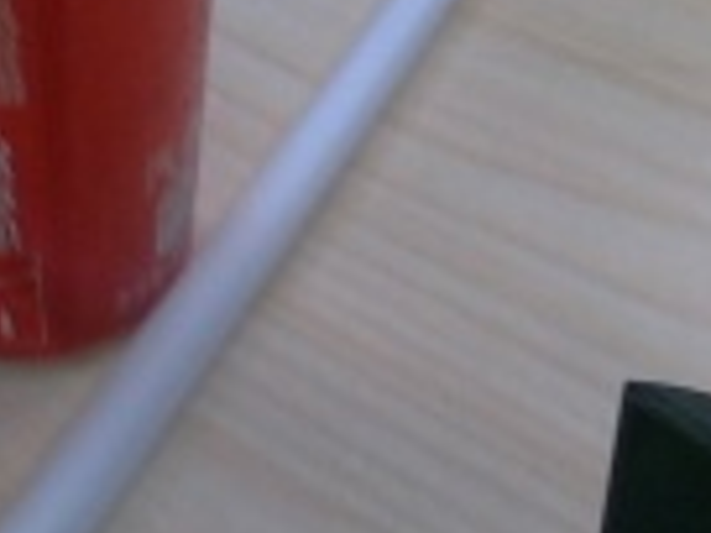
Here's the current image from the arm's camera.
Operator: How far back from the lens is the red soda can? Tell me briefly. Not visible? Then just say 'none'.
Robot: The red soda can lies at roughly 13.8 centimeters from the camera.
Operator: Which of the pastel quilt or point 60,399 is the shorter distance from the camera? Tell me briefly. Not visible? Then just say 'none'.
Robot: none
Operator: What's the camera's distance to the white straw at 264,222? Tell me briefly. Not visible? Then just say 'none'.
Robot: In camera coordinates, the white straw at 264,222 has a depth of 20.5 centimeters.
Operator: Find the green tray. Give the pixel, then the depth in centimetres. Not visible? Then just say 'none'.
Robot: none
